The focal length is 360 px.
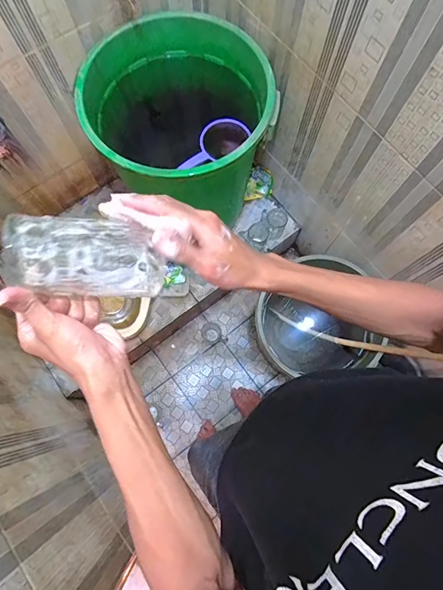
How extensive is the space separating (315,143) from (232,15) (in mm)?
403

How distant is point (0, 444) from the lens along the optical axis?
77.7cm

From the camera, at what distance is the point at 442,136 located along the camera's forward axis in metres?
0.706

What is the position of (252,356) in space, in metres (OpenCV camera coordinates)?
(0.126, 0.249, 1.470)

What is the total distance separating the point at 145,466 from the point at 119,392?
7.2 cm

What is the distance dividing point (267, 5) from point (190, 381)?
1.215 metres

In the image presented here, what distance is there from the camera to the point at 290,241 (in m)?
1.484

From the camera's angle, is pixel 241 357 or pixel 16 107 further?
pixel 241 357

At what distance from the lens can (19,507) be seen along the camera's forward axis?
0.697m

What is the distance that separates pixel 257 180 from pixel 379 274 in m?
0.592

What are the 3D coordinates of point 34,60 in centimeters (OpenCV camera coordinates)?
(-46.9, -59.0, 90.5)

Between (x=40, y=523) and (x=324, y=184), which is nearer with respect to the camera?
(x=40, y=523)

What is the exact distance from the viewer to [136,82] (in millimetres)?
1135

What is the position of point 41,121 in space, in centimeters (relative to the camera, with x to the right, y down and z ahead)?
(-52.5, -50.8, 105.3)

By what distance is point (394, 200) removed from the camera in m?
0.916

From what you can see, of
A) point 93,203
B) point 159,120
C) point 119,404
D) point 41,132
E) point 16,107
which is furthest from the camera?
point 93,203

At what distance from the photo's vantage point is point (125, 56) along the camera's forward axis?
0.987 metres

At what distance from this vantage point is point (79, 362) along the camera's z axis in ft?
1.049

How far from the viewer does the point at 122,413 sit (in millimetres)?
335

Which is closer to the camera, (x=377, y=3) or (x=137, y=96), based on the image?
(x=377, y=3)

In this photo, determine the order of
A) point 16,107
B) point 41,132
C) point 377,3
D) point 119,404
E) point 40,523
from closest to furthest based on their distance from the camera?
1. point 119,404
2. point 377,3
3. point 40,523
4. point 16,107
5. point 41,132

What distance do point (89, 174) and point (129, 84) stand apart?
14.63 inches

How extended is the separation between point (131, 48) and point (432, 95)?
0.770m
